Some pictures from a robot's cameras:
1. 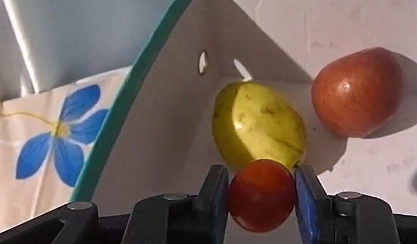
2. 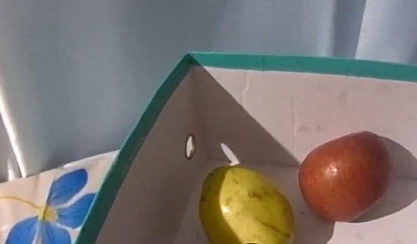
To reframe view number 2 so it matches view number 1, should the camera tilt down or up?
down
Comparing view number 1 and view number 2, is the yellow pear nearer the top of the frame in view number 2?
no
